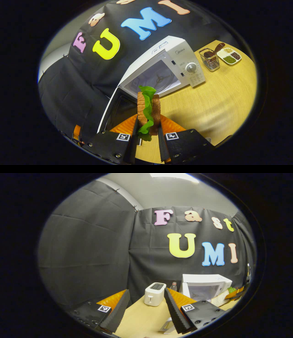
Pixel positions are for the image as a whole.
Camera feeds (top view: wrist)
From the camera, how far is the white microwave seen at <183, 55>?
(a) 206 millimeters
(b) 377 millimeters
a

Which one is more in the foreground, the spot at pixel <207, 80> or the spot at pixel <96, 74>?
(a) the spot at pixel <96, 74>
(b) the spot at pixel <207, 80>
b

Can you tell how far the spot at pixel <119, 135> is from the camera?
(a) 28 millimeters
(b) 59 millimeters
b

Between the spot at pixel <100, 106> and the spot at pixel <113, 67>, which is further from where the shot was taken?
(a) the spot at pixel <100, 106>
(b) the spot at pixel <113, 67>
a

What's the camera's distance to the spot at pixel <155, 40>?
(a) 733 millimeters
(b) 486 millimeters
b

